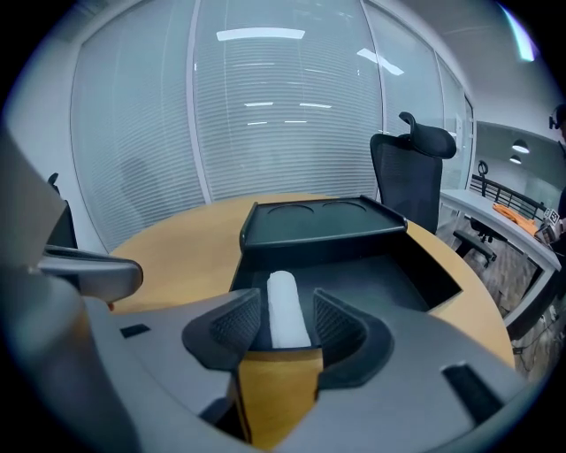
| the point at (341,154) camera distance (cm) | 66.6 |
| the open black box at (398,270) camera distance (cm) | 16.4 |
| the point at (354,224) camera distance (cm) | 17.7 |
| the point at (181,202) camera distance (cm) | 59.4 |
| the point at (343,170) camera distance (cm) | 71.0 |
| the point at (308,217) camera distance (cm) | 20.8 |
